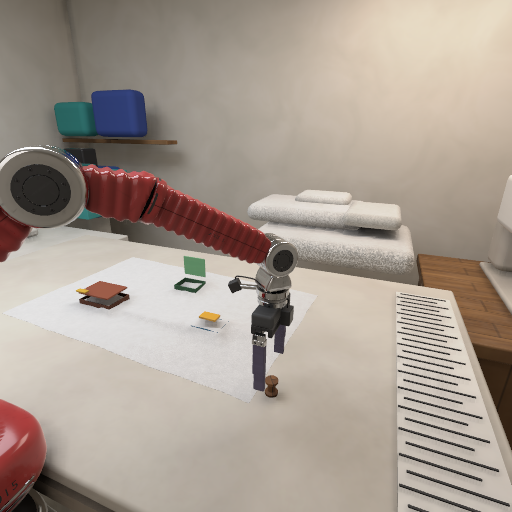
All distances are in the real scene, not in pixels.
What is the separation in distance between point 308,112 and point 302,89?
153 millimetres

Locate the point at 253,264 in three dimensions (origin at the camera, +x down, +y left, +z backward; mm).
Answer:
(41, 12, -1592)

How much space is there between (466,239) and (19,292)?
8.152 ft

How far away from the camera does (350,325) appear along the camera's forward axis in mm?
1092

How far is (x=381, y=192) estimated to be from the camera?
88.91 inches

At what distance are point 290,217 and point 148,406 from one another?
125.1cm

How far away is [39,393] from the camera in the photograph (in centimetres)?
79.4

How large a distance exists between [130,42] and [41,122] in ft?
3.123

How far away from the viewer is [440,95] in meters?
1.964

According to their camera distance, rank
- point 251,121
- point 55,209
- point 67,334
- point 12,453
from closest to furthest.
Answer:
point 55,209 < point 12,453 < point 67,334 < point 251,121

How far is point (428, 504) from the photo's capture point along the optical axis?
557mm

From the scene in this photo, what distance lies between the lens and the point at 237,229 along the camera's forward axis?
579 mm

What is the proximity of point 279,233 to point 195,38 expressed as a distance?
172.6 cm

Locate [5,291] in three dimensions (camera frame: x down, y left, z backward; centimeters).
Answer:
(14.0, 98.9, -129.7)

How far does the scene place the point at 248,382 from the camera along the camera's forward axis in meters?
0.836

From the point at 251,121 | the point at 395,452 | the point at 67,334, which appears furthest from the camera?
the point at 251,121

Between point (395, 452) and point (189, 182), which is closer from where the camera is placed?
point (395, 452)

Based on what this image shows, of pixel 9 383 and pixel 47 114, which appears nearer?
pixel 9 383

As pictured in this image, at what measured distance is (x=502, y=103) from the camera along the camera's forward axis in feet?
6.138

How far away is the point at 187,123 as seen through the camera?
262.5 cm

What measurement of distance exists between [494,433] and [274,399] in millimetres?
474

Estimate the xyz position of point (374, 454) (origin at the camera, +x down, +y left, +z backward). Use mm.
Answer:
(394, -235, -652)

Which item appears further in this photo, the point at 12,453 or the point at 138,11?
the point at 138,11
